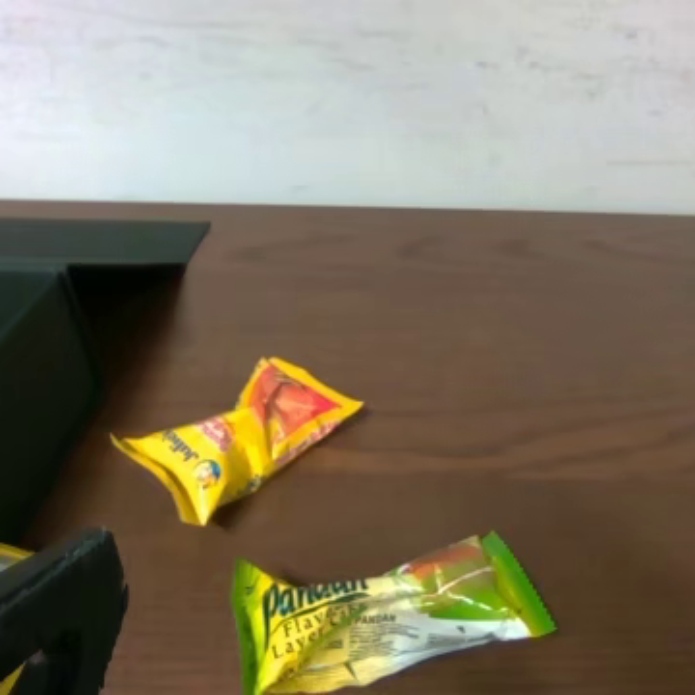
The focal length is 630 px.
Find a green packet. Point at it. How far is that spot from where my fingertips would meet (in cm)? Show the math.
Where the fingertips would meet: pixel (413, 575), depth: about 9.5 cm
Green packet: pixel (336, 634), depth: about 23.1 cm
Forward = object depth - fingertip depth = 23.1 - 9.5 = 13.6 cm
Right of the fingertips: about -2.9 cm
Down from the fingertips: about 7.2 cm
Total distance = sqrt(forward^2 + right^2 + down^2) = sqrt(13.6^2 + (-2.9)^2 + 7.2^2) = 15.7 cm
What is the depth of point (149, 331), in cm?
42.7
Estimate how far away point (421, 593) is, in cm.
25.0
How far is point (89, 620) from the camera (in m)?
0.088
